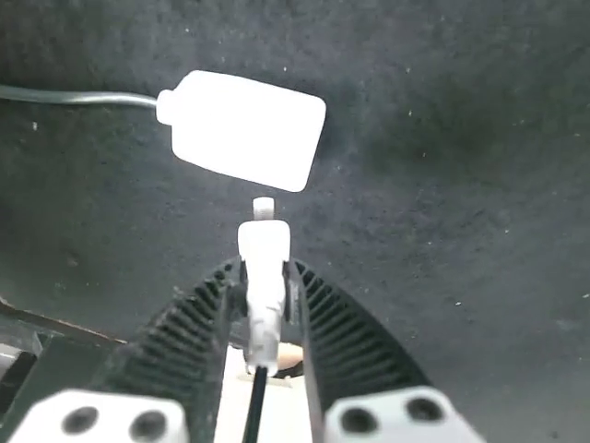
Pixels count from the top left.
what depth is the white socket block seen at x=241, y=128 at Roughly 135mm.
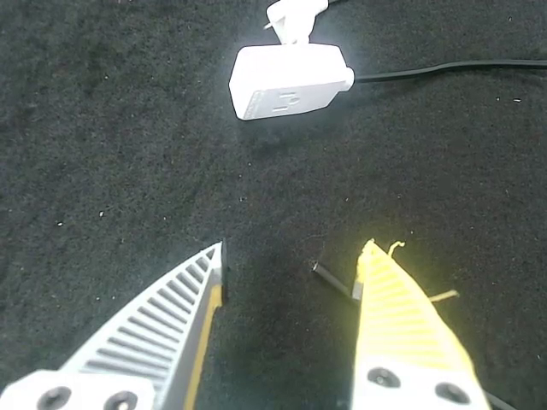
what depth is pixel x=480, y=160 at Roughly 214mm.
